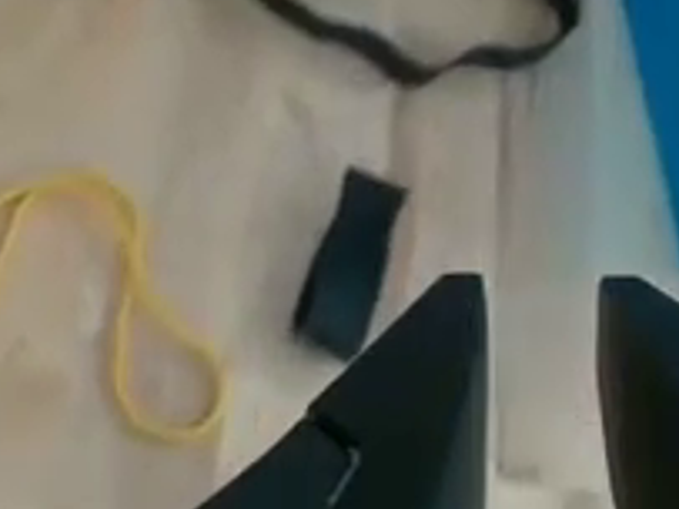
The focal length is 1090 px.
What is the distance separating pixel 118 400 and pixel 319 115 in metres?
0.114

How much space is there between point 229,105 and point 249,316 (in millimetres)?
68

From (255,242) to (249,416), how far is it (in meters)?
0.052

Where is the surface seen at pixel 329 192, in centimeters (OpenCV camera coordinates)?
(-0.2, -2.0, 34.9)

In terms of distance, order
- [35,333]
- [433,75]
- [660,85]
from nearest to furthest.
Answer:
[35,333], [433,75], [660,85]

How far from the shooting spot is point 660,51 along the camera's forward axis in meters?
0.419

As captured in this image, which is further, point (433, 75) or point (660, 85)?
point (660, 85)

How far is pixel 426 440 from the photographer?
0.072 metres

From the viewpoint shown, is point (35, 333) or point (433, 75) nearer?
point (35, 333)

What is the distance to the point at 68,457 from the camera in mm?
289

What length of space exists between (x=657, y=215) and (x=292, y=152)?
5.95 inches

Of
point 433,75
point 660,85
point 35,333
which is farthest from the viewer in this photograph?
point 660,85

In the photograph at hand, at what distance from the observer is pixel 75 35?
329 millimetres

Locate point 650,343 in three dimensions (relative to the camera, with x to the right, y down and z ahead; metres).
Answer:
(0.026, 0.007, 0.088)

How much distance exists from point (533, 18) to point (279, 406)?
19.2 cm

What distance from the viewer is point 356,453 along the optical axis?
0.232ft

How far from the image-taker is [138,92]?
0.332 m

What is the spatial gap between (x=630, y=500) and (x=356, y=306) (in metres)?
0.230

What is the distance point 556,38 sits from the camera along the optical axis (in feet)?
1.341

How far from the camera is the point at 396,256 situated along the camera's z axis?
35.2 centimetres

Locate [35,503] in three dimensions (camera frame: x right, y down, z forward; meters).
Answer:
(-0.073, 0.060, 0.283)

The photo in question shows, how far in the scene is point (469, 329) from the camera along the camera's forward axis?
9.1 cm
